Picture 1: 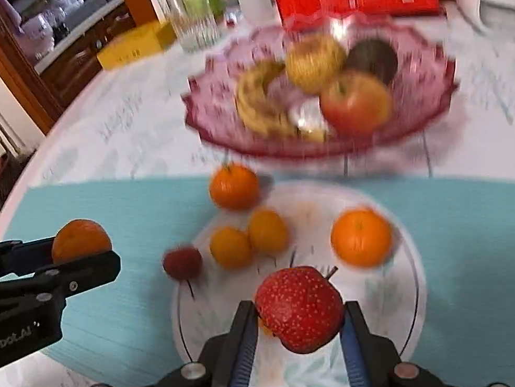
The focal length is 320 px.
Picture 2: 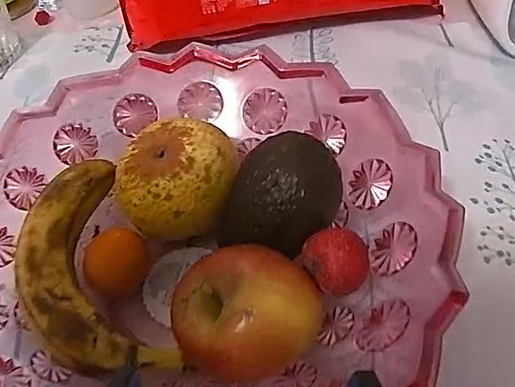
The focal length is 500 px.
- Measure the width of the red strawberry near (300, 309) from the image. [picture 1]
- Just about 3.2cm.
